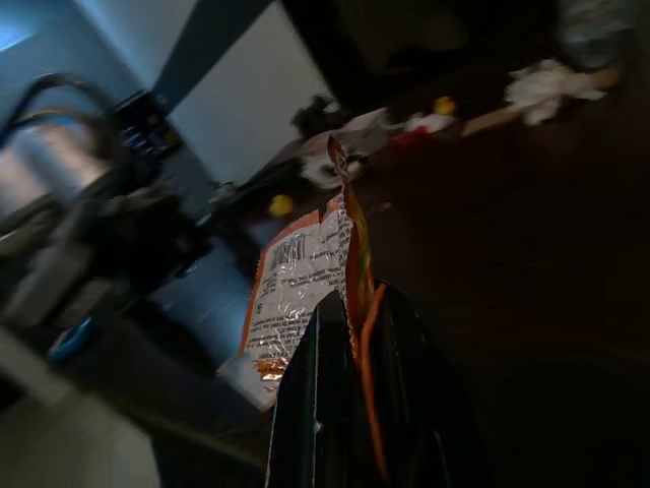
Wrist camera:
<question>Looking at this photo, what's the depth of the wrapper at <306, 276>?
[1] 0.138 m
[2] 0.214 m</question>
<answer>[1]</answer>
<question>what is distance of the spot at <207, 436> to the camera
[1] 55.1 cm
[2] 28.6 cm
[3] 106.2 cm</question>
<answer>[2]</answer>
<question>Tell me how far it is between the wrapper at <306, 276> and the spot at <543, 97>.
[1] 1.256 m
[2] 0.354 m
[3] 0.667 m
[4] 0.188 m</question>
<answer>[2]</answer>
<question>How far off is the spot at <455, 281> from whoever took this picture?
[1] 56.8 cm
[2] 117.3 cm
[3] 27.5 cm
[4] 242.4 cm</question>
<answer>[3]</answer>
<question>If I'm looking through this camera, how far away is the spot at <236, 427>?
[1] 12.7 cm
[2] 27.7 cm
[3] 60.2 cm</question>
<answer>[2]</answer>
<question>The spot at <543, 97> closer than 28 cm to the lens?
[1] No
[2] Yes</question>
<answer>[1]</answer>
